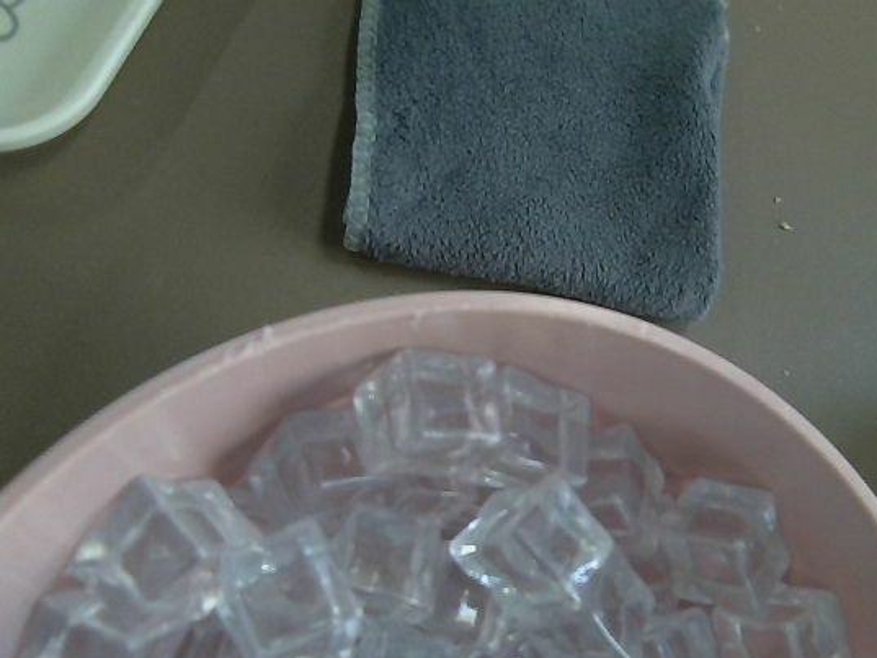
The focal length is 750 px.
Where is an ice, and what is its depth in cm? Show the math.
Pixel: (288, 608)
Edges: (231, 633), (347, 585)
Size in pixels = √((347 − 231)² + (633 − 585)²) = 126 px
Real size ≈ 2.3 cm
Depth = focal length × real size / size in pixels = 750 × 2.3 / 126 = 13.7 cm
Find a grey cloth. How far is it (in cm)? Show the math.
Pixel: (534, 151)
Edges: (355, 146), (718, 160)
Size in pixels = √((718 − 355)² + (160 − 146)²) = 363 px
Real size ≈ 11.9 cm
Depth = focal length × real size / size in pixels = 750 × 11.9 / 363 = 24.6 cm
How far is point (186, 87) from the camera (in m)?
0.220
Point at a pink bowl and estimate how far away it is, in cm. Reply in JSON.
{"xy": [706, 417], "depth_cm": 16.5}
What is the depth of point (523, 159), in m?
0.240
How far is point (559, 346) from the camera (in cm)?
15.1
